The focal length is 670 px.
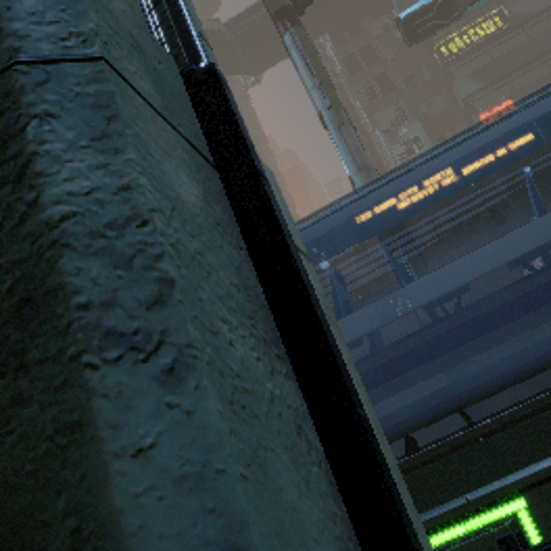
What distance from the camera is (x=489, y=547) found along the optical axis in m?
4.80

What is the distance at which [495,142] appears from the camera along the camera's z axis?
604cm

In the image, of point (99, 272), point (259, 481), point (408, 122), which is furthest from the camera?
point (408, 122)

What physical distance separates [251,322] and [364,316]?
3931mm

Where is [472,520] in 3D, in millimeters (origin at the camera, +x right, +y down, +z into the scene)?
(1498, 1853, 4908)

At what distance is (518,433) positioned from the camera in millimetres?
4996

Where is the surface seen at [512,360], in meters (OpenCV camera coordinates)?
(1.97, 0.70, 5.37)

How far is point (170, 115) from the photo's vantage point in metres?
2.58

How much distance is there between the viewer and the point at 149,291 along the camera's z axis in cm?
177

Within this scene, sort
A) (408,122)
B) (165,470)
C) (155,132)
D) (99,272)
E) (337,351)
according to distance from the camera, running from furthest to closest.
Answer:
1. (408,122)
2. (337,351)
3. (155,132)
4. (99,272)
5. (165,470)

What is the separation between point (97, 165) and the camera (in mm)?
1955

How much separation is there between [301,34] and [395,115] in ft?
87.9

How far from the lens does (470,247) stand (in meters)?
31.4

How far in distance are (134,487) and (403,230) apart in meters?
17.6

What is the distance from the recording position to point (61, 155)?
1.95 m

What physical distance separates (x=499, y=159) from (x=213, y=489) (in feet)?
17.0

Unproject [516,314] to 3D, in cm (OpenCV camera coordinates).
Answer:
(233, 38, 627)

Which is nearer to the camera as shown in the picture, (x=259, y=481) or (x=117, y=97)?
(x=259, y=481)

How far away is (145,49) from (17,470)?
1.77m

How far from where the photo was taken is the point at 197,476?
1.53 meters

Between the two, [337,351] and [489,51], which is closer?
[337,351]

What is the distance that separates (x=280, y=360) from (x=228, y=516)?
2.86 ft

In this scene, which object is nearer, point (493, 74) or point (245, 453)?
point (245, 453)
